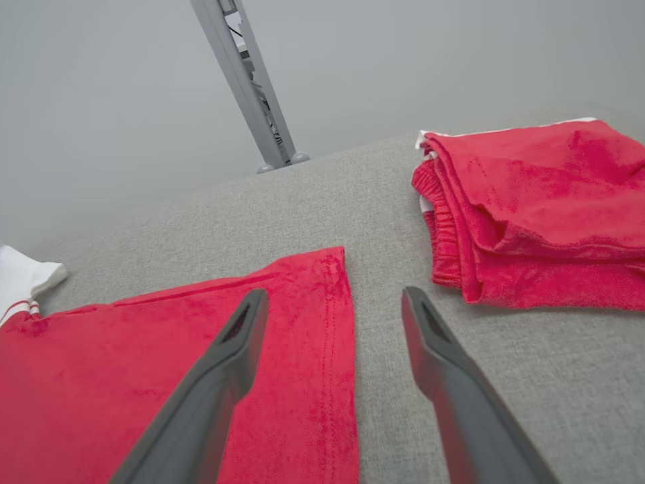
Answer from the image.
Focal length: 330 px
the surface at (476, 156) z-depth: 203 millimetres
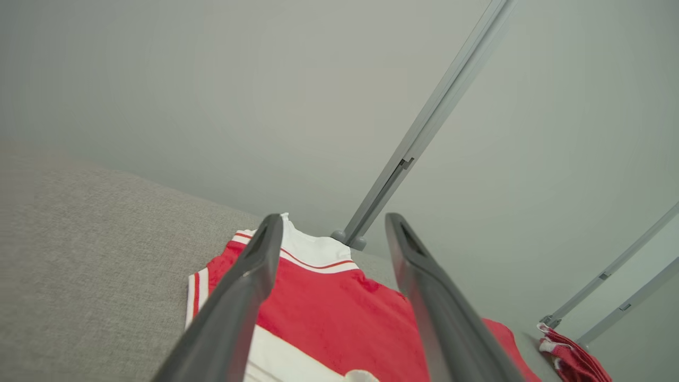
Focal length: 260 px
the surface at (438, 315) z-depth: 63 millimetres
